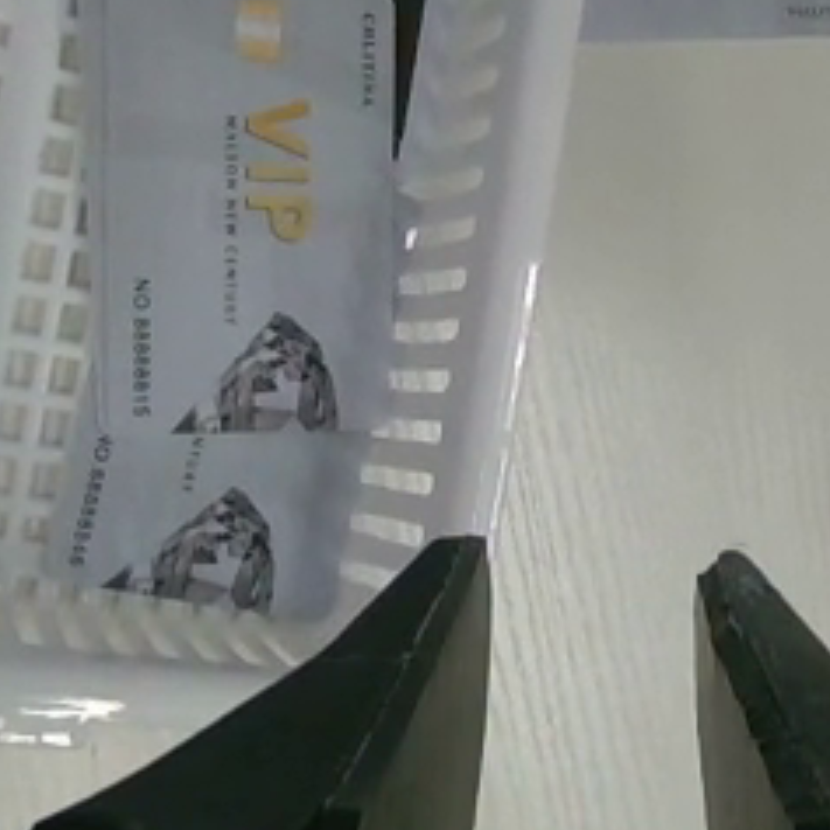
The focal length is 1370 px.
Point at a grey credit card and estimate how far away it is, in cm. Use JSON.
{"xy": [243, 82], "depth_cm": 25.3}
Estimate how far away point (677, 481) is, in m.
0.30
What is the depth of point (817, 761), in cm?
8.8
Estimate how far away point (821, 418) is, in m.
0.32
